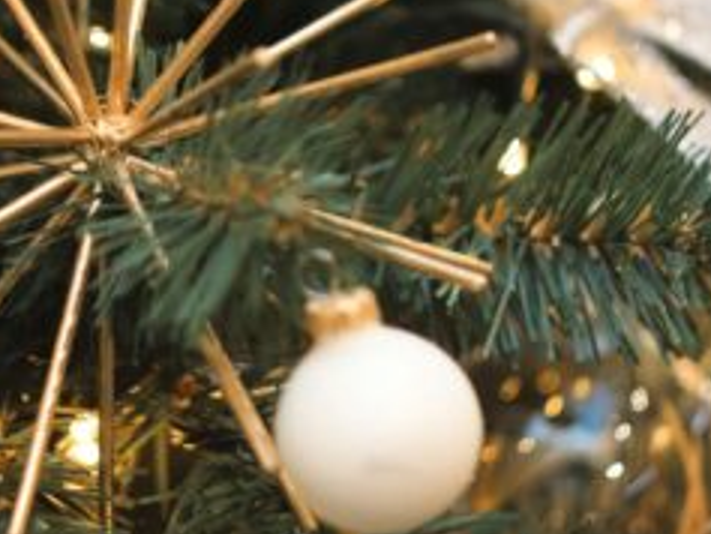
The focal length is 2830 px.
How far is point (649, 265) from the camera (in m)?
0.577
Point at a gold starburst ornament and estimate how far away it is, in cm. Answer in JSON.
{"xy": [109, 115], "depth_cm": 54.2}
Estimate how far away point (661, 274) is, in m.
0.576
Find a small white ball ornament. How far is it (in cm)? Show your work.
Pixel: (376, 421)
Endpoints: (334, 295), (412, 529)
Size in the image = sqrt((412 - 334)^2 + (529 - 295)^2) = 247 px
Physical size: about 4.4 cm
Distance = focal length * physical size / size in the image = 2830 * 4.4 / 247 = 50.4 cm
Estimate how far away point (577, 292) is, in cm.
56.8
